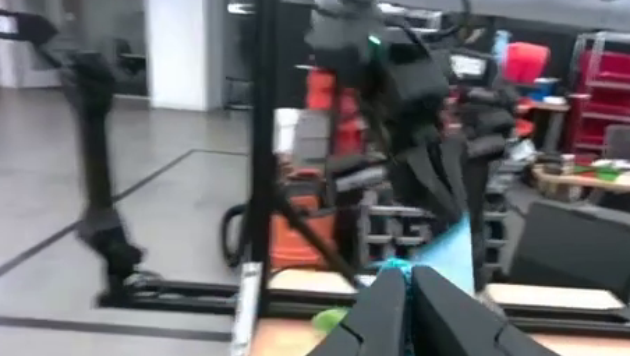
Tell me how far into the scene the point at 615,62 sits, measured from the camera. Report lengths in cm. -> 420 cm.
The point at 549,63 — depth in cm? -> 456 cm.
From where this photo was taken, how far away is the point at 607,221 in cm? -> 195 cm.
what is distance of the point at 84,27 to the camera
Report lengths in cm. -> 615 cm.
